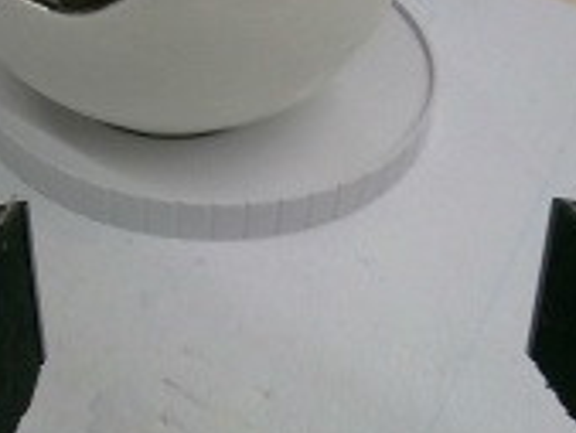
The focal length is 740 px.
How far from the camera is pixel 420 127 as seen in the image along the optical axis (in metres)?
0.255

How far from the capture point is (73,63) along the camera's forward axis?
0.619 feet

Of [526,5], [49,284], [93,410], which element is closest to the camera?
[93,410]

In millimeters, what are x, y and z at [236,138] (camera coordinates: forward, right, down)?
(239, -17, -24)

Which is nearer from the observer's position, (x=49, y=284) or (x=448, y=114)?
(x=49, y=284)

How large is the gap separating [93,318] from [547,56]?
8.64 inches

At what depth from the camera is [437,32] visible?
0.322 meters

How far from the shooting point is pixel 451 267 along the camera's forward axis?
0.229 meters

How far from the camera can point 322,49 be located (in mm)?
202

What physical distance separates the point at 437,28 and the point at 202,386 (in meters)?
0.200

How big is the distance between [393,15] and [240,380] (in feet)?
0.562

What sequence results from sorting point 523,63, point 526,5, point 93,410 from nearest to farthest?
1. point 93,410
2. point 523,63
3. point 526,5

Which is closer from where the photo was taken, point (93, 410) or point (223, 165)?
point (93, 410)

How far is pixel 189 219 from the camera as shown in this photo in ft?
0.719

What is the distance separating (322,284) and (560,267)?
11.4cm

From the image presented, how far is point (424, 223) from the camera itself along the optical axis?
241 millimetres

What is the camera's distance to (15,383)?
99mm

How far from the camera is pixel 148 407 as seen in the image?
181mm

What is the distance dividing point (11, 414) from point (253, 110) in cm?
13.3

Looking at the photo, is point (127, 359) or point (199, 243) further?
point (199, 243)

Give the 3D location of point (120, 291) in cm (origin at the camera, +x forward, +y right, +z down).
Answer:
(20.5, -4.7, 2.1)

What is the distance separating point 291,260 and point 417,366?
0.048 meters

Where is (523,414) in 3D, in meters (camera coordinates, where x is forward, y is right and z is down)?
(0.195, 0.061, 0.052)
